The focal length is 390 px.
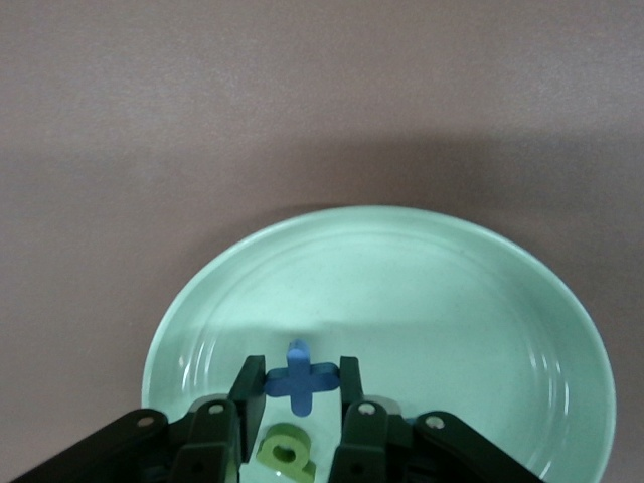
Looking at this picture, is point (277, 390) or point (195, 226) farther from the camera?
point (195, 226)

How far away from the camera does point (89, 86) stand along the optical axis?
162 mm

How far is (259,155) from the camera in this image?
0.166 m

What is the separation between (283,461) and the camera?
19.3 cm

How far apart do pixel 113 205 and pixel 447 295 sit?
155 mm

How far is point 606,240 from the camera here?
0.551ft

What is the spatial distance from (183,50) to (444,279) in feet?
0.471

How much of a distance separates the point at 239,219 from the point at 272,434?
107mm

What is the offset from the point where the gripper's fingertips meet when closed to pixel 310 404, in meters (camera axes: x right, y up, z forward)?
(0.004, 0.000, -0.011)

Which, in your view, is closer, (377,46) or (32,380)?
(377,46)

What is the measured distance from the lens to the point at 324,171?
0.545 ft

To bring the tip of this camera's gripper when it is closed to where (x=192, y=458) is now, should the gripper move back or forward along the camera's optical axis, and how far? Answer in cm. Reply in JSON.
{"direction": "back", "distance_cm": 7.6}

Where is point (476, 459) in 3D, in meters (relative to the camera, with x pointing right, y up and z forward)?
(0.037, -0.052, 0.094)

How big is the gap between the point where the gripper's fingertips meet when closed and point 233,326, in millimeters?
43

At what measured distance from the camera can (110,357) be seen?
196 mm

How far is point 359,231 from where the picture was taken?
0.528 ft

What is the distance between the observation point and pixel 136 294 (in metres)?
0.186

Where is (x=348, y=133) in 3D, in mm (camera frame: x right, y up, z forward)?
(10, 47, 162)

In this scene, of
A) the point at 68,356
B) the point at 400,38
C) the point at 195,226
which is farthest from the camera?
the point at 68,356

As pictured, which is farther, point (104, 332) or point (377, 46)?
point (104, 332)

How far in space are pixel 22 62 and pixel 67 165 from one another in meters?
0.043

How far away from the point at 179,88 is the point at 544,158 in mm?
154

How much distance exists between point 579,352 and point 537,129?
0.301ft

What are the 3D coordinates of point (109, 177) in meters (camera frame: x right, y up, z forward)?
(-0.096, 0.030, 0.172)

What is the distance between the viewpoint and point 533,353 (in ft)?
0.567

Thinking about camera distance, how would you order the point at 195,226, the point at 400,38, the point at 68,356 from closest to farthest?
the point at 400,38, the point at 195,226, the point at 68,356

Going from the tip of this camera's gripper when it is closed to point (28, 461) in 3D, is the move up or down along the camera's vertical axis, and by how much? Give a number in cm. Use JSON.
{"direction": "down", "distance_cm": 5.8}
